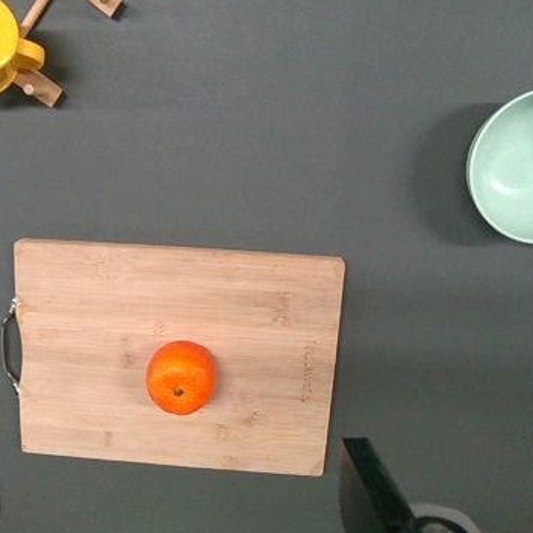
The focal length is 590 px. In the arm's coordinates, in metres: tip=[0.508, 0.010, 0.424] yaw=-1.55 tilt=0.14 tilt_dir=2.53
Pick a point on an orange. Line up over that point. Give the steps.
Orange: pixel (180, 371)
Where the gripper would land: (232, 233)
Offset right in the picture: about -0.047 m
Offset up in the picture: about -0.121 m
Picture right, in the arm's axes = (cos(yaw), sin(yaw)) = (cos(-1.55), sin(-1.55)) = (0.021, -1.000)
Picture up, in the arm's axes = (-sin(yaw), cos(yaw)) = (1.000, 0.021)
Move = offset right * picture right + offset up * picture up = -0.047 * (0.021, -1.000) + (-0.121) * (1.000, 0.021) = (-0.122, 0.044) m
New position = tip + move = (0.508, 0.010) + (-0.122, 0.044) = (0.386, 0.054) m
Length of the move = sqrt((-0.122)^2 + 0.044^2) = 0.130 m
Lined up to begin with (within 0.02 m)? 0.130 >= 0.02, so no
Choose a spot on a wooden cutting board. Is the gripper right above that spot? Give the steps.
Wooden cutting board: pixel (100, 303)
Where the gripper would land: (232, 233)
Offset right in the picture: about -0.133 m
Offset up in the picture: about -0.070 m
Picture right, in the arm's axes = (cos(yaw), sin(yaw)) = (cos(-1.55), sin(-1.55)) = (0.021, -1.000)
Picture up, in the arm's axes = (-sin(yaw), cos(yaw)) = (1.000, 0.021)
Move = offset right * picture right + offset up * picture up = -0.133 * (0.021, -1.000) + (-0.070) * (1.000, 0.021) = (-0.073, 0.132) m
New position = tip + move = (0.508, 0.010) + (-0.073, 0.132) = (0.435, 0.142) m
Length of the move = sqrt((-0.073)^2 + 0.132^2) = 0.151 m
Lined up (within 0.02 m)? 0.151 >= 0.02, so no
